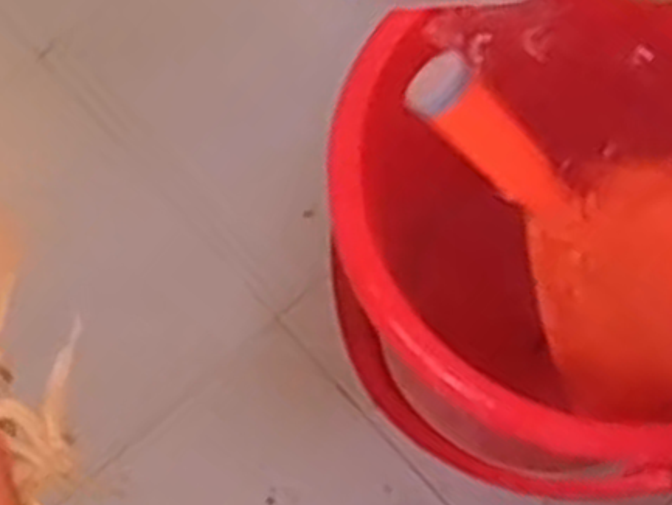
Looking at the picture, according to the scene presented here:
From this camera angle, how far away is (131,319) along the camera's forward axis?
92.1 cm

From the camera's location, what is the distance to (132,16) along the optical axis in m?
1.015

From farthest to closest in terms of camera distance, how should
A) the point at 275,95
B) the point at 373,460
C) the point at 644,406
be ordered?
1. the point at 275,95
2. the point at 373,460
3. the point at 644,406

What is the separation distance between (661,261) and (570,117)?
104 mm

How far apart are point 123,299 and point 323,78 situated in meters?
0.250

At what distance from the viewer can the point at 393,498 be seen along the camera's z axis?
0.869 meters

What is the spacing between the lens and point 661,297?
2.171ft

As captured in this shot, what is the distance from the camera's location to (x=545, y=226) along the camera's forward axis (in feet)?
2.176

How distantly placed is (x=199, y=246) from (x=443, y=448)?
33.1 centimetres

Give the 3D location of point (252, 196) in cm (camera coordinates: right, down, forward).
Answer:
(-6.8, -4.5, 94.6)

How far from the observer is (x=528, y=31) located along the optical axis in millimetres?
685

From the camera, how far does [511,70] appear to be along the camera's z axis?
694 millimetres

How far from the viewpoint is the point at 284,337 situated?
913 millimetres

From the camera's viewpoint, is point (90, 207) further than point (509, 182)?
Yes

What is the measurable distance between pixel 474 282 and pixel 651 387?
11.9cm

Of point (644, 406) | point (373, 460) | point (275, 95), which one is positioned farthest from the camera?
point (275, 95)

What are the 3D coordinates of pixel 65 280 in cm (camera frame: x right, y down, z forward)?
(-21.5, 2.2, 93.3)

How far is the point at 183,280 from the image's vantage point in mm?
934

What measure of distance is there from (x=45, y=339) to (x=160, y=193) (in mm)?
148

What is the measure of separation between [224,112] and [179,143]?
47 mm

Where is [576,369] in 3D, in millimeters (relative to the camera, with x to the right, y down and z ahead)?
(136, 66, 660)

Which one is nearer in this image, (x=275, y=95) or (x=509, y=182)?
(x=509, y=182)

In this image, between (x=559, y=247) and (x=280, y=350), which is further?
(x=280, y=350)
